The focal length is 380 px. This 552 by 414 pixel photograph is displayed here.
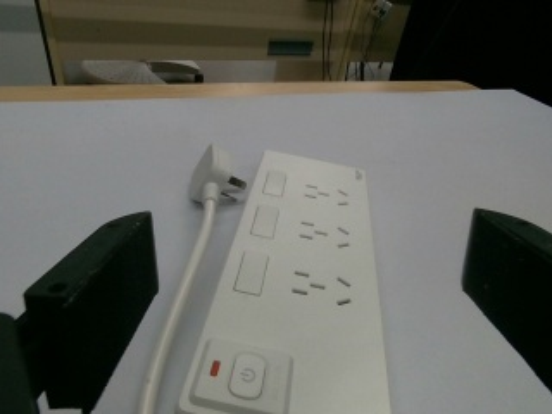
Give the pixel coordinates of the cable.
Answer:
(183,292)

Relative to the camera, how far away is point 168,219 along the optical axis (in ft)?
0.85

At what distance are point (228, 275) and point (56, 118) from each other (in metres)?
0.26

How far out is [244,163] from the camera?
0.34m

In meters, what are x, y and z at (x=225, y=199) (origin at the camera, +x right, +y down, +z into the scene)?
(-0.039, -0.006, 0.289)

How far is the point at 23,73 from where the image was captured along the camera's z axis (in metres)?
1.23

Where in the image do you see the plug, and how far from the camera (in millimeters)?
[214, 176], 262 millimeters

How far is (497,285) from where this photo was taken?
8.7 centimetres

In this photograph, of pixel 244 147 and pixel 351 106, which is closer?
pixel 244 147

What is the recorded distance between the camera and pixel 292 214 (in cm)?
24.6

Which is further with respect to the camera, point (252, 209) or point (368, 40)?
point (368, 40)

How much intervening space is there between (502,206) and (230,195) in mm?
251

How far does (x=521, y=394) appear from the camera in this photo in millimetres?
197

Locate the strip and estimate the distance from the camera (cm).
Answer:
(301, 285), 19.8 cm

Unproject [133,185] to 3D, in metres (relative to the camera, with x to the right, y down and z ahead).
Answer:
(-0.108, -0.016, 0.283)

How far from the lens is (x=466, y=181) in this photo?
1.227 feet

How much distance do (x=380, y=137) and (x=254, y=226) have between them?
25.3cm

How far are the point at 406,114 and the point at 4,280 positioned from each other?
46.4cm

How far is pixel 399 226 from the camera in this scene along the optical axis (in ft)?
0.98
